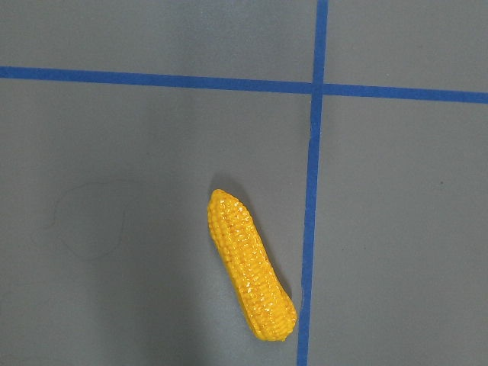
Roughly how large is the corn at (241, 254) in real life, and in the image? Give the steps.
True span ≈ 13.6 cm
Edges: (212, 193), (283, 340)
Span in the image = sqrt((283 - 212)^2 + (340 - 193)^2) = 163 px
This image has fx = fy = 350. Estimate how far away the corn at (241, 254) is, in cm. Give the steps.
Depth = focal length * true span / span in the image = 350 * 13.6 / 163 = 29.2 cm
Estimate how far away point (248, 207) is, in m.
0.319
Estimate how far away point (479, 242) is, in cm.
33.4
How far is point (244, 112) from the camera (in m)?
0.313
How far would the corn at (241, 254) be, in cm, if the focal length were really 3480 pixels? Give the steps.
Depth = focal length * true span / span in the image = 3480 * 13.6 / 163 = 290.4 cm
